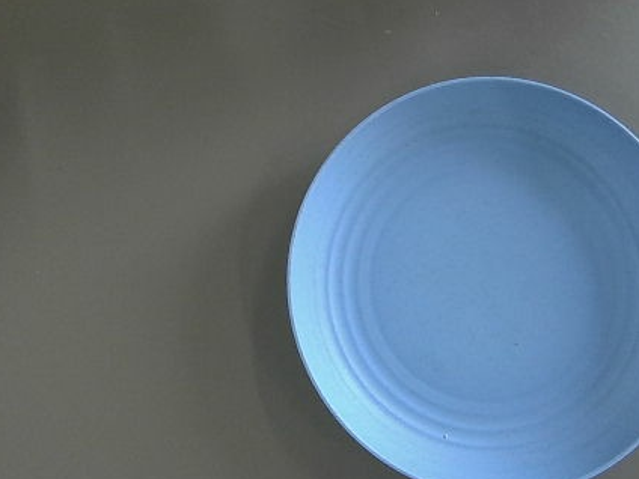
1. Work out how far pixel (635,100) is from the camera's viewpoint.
about 16.2 inches
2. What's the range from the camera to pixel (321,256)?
about 14.9 inches
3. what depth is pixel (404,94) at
about 14.8 inches
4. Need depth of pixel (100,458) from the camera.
about 14.9 inches
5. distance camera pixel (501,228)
about 15.6 inches
